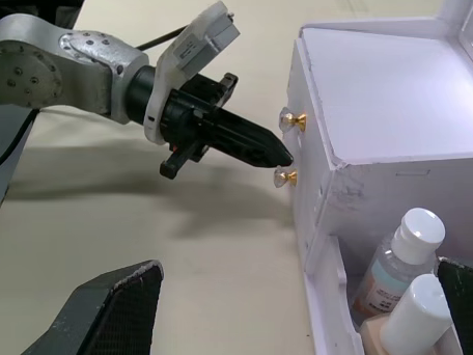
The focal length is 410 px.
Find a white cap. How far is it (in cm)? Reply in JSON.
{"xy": [420, 319], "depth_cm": 18.0}
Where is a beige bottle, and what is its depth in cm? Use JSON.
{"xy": [399, 339], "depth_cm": 19.2}
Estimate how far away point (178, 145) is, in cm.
31.5
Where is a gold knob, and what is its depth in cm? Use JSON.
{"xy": [288, 119], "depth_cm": 28.7}
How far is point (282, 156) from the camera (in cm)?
31.2
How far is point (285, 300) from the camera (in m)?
0.289
